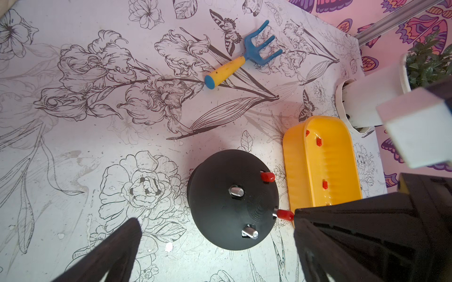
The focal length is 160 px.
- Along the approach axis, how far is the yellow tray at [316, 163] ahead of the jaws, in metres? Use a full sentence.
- The gripper's remaining advance to be level with the yellow tray at [316, 163] is 0.264 m.
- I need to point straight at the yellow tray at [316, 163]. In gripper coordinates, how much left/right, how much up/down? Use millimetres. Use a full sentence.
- The sideways and vertical offset from the gripper's axis to the yellow tray at [316, 163] is 246 mm right and 144 mm down.
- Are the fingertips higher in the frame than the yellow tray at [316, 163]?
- No.
